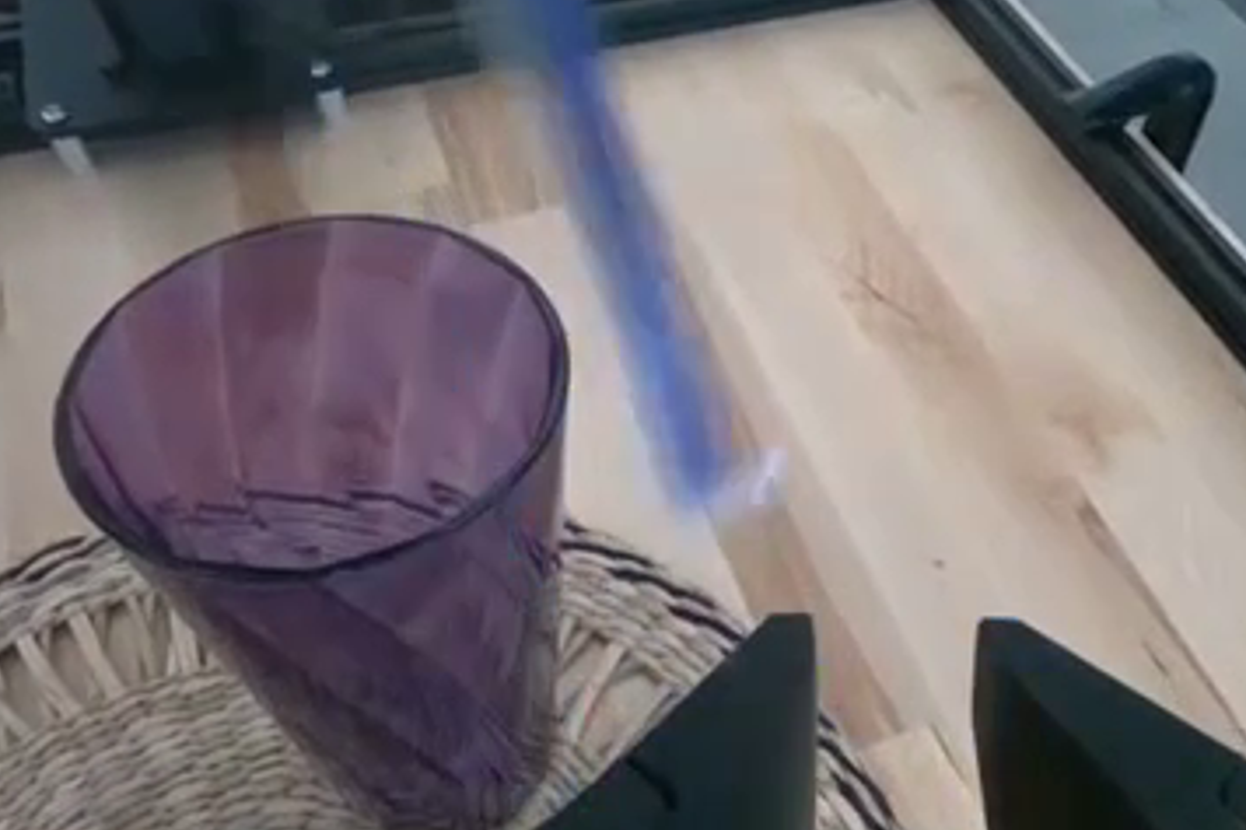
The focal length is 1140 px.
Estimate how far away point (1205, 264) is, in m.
0.462
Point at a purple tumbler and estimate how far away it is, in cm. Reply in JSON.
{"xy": [316, 390], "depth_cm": 24.8}
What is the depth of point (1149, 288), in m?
0.467
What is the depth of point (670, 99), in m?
0.524
